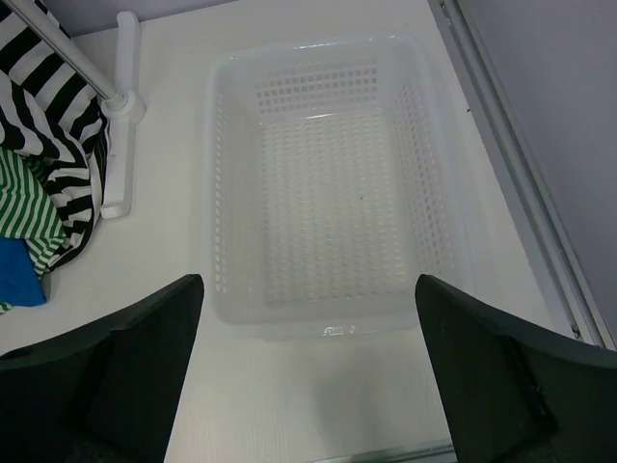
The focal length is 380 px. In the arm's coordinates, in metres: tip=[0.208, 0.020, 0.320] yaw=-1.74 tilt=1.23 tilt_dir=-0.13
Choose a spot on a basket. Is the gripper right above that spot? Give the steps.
Basket: at (333, 206)
Going straight down, the gripper lands at: (341, 345)
Offset right in the picture ≈ -0.004 m
Offset up in the picture ≈ 0.175 m
Picture right, in the arm's axes = (cos(yaw), sin(yaw)) = (cos(-1.74), sin(-1.74)) = (-0.168, -0.986)
Picture up, in the arm's axes = (-sin(yaw), cos(yaw)) = (0.986, -0.168)
Move = offset right · picture right + offset up · picture up = -0.004 · (-0.168, -0.986) + 0.175 · (0.986, -0.168) = (0.173, -0.025) m
Target = tip + move = (0.208, 0.020) + (0.173, -0.025) = (0.381, -0.005) m
Distance to move = √(0.173² + (-0.025)²) = 0.175 m
Lined up (within 0.02 m)? 0.175 ≥ 0.02, so no
